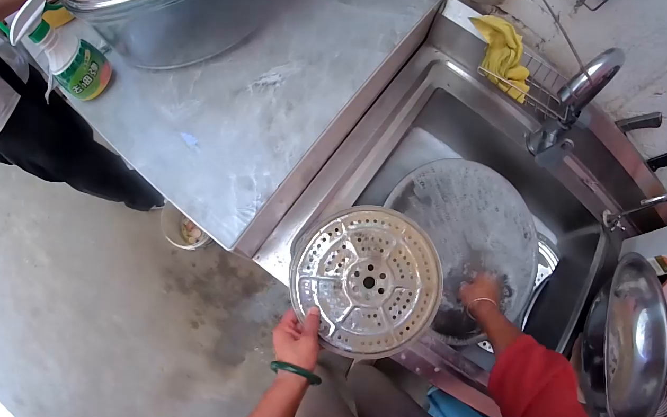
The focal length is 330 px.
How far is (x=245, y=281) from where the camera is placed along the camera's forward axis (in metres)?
1.233

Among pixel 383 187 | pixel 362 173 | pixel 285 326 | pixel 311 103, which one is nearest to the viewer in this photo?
pixel 311 103

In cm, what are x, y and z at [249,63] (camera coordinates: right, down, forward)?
(-11.5, -19.9, 40.5)

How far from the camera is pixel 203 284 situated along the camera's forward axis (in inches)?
48.26

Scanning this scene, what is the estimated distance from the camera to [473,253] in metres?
0.600

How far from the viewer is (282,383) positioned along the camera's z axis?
371 millimetres

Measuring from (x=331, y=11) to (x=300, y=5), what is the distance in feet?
0.162

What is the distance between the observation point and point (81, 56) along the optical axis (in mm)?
301

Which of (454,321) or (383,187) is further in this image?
(383,187)

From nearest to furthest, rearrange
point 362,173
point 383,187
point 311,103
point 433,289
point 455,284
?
point 311,103 < point 433,289 < point 362,173 < point 455,284 < point 383,187

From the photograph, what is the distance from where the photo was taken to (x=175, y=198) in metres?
0.359

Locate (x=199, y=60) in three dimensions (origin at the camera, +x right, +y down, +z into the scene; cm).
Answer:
(-18.8, -20.9, 39.8)

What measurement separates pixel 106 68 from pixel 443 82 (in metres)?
0.609

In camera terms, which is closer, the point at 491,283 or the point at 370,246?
the point at 370,246

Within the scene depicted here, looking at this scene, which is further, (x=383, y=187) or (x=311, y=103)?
(x=383, y=187)

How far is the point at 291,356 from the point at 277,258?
0.153m

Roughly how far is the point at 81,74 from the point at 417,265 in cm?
57.7

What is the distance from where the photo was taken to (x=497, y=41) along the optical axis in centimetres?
47.8

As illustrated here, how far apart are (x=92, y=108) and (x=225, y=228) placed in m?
0.305

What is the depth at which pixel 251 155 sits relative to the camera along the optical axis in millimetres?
376

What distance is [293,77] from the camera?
1.328 ft

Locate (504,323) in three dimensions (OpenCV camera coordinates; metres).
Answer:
(0.280, 0.188, 0.453)

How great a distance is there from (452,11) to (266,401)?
716 millimetres
